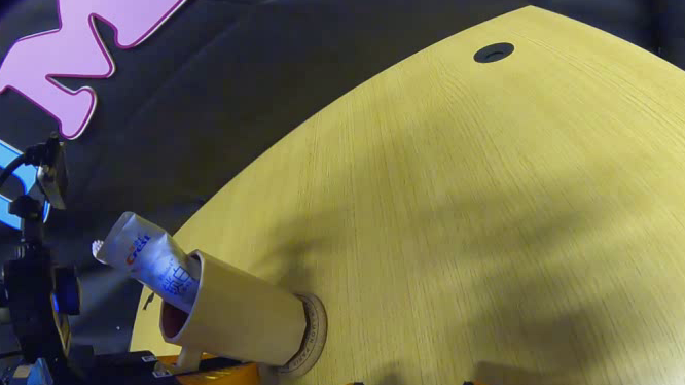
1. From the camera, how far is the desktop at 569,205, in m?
The desktop at 569,205 has a depth from the camera of 0.177 m.
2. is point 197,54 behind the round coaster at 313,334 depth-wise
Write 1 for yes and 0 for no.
1
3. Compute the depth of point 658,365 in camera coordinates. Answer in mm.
Point 658,365 is at a depth of 82 mm.
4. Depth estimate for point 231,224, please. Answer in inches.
Seen from the camera, point 231,224 lies at a depth of 20.4 in.
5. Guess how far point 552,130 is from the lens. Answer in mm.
The range from the camera to point 552,130 is 224 mm.
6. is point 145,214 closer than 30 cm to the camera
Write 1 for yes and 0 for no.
0
